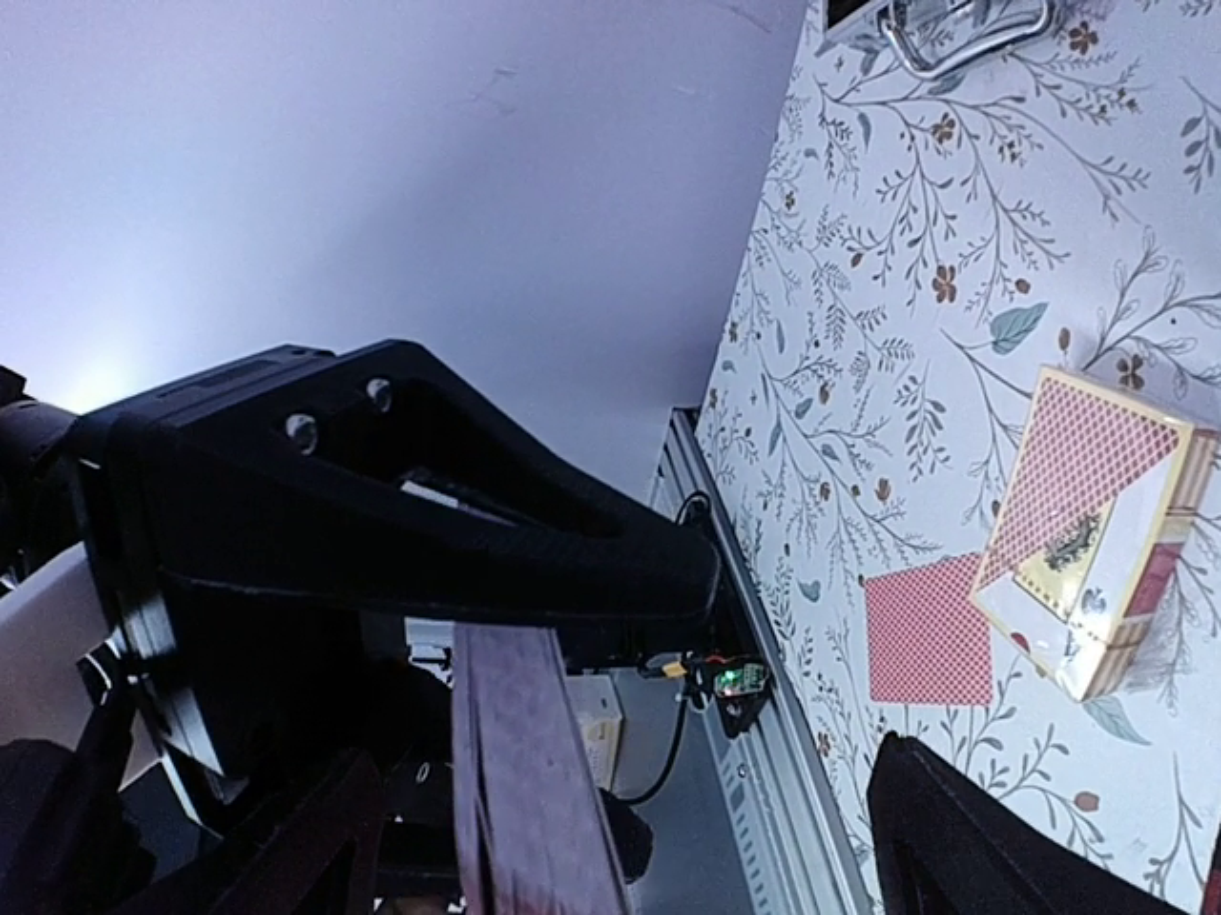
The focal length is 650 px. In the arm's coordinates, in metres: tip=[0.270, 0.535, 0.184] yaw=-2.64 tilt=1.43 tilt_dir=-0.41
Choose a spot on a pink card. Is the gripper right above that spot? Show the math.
Pink card: at (930, 647)
Going straight down, the gripper lands at: (622, 786)
Error right in the picture ≈ -0.128 m, ignoring height (the point only appears right of the landing spot because of the viewpoint)
Error up in the picture ≈ 0.041 m
Picture right, in the arm's axes = (cos(yaw), sin(yaw)) = (cos(-2.64), sin(-2.64)) = (-0.877, -0.481)
Picture up, in the arm's axes = (-sin(yaw), cos(yaw)) = (0.481, -0.877)
Move = error right × picture right + error up × picture up = -0.128 × (-0.877, -0.481) + 0.041 × (0.481, -0.877) = (0.132, 0.026) m
New position = tip + move = (0.270, 0.535) + (0.132, 0.026) = (0.402, 0.561) m
Length of the move = √(0.132² + 0.026²) = 0.135 m
Lined up (within 0.02 m)? 0.135 ≥ 0.02, so no
